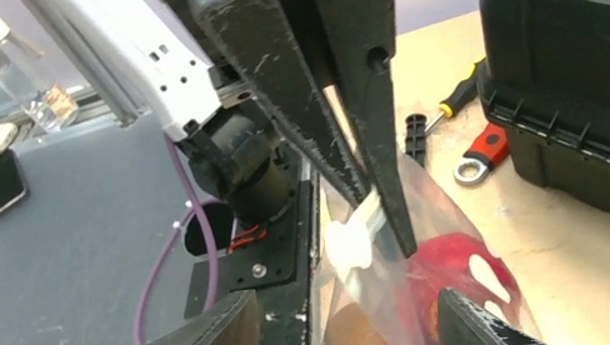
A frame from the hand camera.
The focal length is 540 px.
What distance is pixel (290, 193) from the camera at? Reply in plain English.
The camera is 58.8 cm from pixel (290, 193).

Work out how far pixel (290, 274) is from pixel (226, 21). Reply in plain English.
Best guess: 39.8 cm.

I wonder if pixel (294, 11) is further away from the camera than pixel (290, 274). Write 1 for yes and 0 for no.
0

